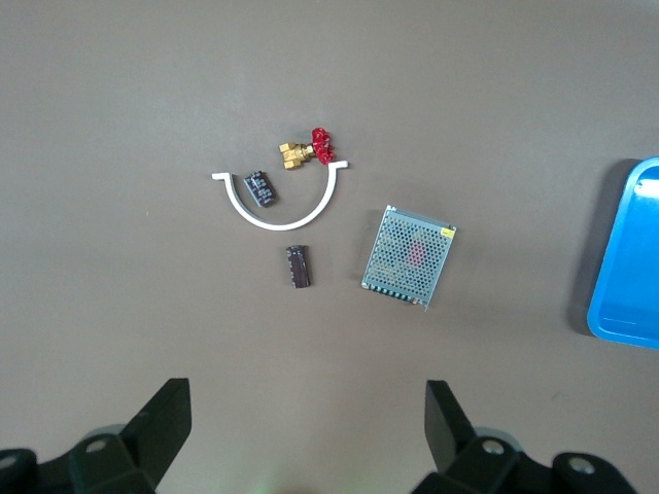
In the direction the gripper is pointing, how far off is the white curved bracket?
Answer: 41.6 cm.
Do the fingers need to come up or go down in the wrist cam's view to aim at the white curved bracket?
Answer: It has to go up to point at the white curved bracket.
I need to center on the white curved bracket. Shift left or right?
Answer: Going by the photo, right.
